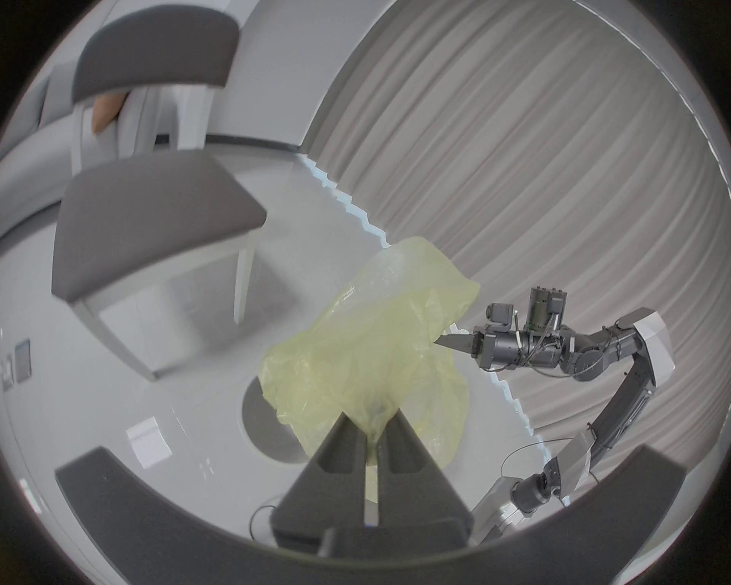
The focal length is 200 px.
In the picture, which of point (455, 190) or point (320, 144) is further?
point (320, 144)

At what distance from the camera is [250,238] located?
35.9 cm

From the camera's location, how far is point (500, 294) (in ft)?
3.665

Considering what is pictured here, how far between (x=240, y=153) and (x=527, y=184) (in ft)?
6.640

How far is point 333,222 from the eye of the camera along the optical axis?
1295mm

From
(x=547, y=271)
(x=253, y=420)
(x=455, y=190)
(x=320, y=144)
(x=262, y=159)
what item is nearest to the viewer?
(x=253, y=420)

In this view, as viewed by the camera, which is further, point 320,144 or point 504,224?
point 320,144

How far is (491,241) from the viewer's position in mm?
1060

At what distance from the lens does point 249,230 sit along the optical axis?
0.340 meters

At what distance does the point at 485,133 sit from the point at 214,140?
6.374ft

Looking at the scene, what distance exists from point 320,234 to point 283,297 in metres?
0.535

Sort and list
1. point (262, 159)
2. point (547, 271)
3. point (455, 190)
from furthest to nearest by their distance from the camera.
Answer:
point (262, 159) > point (455, 190) > point (547, 271)

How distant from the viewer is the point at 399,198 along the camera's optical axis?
1.347 meters

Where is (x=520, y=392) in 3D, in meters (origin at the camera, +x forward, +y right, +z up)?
(1.159, 1.169, -0.745)

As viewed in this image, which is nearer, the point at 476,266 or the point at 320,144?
the point at 476,266

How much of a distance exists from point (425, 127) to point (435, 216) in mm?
646

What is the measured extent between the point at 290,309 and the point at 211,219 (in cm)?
52.6

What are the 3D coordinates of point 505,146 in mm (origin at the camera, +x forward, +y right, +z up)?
(843, 832, 881)

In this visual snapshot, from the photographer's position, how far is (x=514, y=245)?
3.231ft

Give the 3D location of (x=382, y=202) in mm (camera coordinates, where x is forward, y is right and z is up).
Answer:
(1402, 121, 688)

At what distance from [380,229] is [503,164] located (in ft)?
3.216

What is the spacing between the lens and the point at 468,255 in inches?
46.01

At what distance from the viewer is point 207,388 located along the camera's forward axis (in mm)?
432
